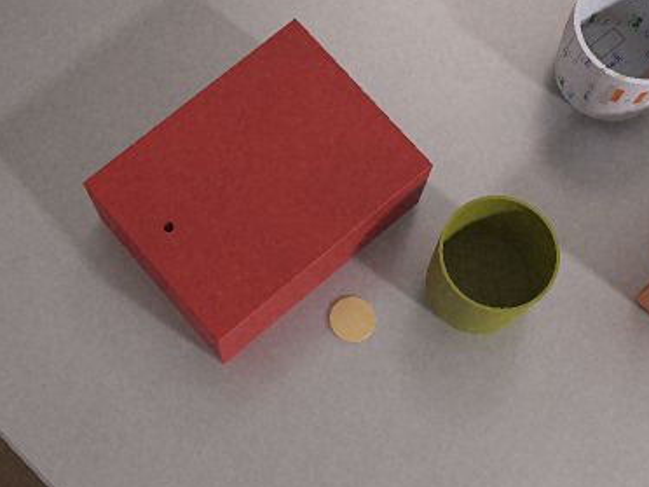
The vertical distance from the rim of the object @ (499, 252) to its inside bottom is 5 cm.
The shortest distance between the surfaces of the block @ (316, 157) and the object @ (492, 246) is 2 cm.
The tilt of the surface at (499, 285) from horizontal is 0 deg.
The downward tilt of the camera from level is 74 deg.
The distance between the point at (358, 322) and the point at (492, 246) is 7 cm.
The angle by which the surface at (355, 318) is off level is 0 deg.
